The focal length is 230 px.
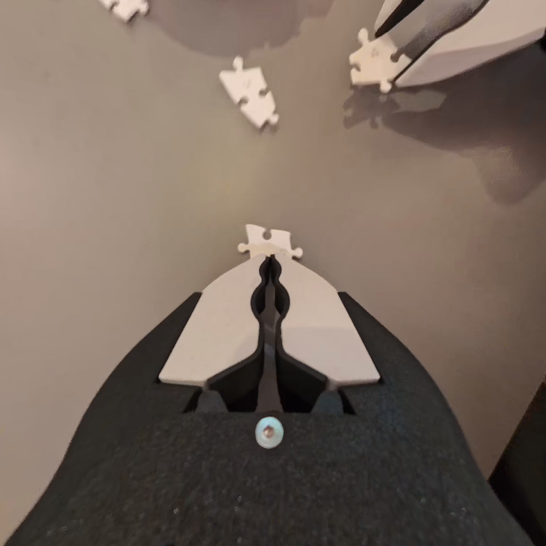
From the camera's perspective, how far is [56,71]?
0.460 feet

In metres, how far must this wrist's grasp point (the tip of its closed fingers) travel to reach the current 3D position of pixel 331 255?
0.04

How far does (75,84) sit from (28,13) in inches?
1.96

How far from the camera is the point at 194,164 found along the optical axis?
5.72 inches

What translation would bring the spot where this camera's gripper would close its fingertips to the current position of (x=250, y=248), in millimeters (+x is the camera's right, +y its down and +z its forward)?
(-13, -6, 3)

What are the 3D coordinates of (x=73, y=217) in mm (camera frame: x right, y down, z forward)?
(-123, -34, 141)

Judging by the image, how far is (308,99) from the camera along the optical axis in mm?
149

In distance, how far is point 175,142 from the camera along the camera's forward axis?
14.5cm

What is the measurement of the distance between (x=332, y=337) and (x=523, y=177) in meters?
0.19

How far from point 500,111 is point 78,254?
0.29 metres

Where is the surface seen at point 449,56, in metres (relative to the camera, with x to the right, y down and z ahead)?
(0.085, -0.105, 0.111)

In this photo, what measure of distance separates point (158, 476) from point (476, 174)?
0.722 feet

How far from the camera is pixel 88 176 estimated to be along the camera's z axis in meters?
0.14

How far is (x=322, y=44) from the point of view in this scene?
0.15m

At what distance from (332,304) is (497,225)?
15.1cm

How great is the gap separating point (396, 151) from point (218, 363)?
0.550 ft

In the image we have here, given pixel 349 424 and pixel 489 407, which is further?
pixel 489 407

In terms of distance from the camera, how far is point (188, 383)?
0.06m

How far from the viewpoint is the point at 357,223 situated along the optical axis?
15.1cm

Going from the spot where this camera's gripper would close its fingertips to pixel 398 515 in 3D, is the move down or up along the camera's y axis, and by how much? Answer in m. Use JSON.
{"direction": "down", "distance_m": 0.051}

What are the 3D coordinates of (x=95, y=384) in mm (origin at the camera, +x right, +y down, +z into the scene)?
(-110, 69, 142)

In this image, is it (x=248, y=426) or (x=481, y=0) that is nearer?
(x=248, y=426)

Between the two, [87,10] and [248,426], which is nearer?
[248,426]

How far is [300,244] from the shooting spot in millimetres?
149

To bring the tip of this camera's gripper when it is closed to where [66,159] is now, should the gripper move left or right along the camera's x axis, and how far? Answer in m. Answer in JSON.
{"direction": "left", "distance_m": 0.126}
